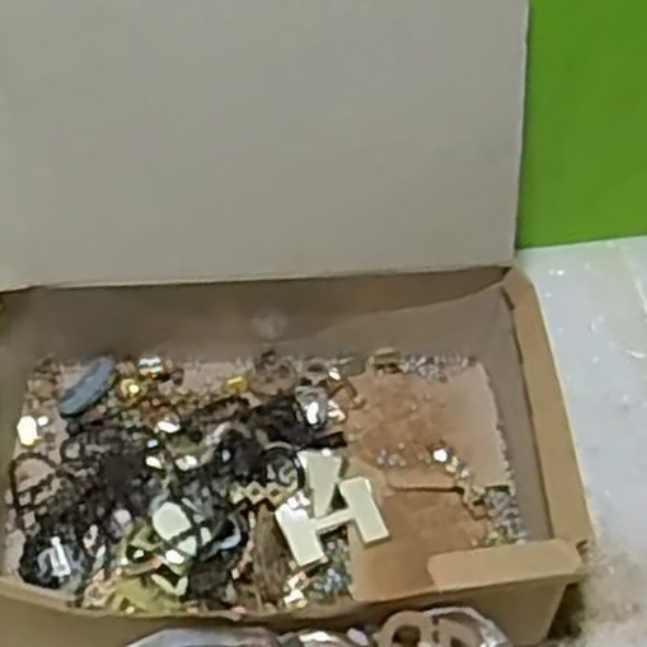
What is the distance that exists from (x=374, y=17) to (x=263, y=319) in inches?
8.16

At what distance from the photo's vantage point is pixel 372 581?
0.59 m

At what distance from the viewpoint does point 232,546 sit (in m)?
0.59

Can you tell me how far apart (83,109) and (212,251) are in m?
0.11

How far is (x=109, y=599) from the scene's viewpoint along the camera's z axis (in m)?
0.55

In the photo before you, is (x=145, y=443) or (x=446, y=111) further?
(x=145, y=443)

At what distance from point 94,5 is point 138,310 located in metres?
0.19

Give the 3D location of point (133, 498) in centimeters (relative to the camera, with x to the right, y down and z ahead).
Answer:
(-11.1, 10.2, 59.2)

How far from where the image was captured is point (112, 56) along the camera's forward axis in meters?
0.55

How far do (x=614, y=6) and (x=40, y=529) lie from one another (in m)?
0.46

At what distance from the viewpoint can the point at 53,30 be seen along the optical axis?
539 mm

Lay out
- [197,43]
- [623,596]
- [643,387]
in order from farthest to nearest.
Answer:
[643,387] → [623,596] → [197,43]

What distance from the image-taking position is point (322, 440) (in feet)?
2.12

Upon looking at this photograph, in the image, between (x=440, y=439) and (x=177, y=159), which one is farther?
(x=440, y=439)

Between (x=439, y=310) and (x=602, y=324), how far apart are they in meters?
0.12

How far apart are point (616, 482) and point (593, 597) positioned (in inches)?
3.13

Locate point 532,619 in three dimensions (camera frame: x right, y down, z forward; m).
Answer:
(0.119, 0.168, 0.589)

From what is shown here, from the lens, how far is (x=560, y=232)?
73.9cm

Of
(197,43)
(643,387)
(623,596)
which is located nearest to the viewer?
(197,43)

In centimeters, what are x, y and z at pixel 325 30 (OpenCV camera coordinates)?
(0.1, -16.0, 54.4)

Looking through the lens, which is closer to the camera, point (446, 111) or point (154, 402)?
point (446, 111)

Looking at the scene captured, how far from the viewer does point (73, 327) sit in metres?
0.64

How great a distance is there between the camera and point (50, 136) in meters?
0.56
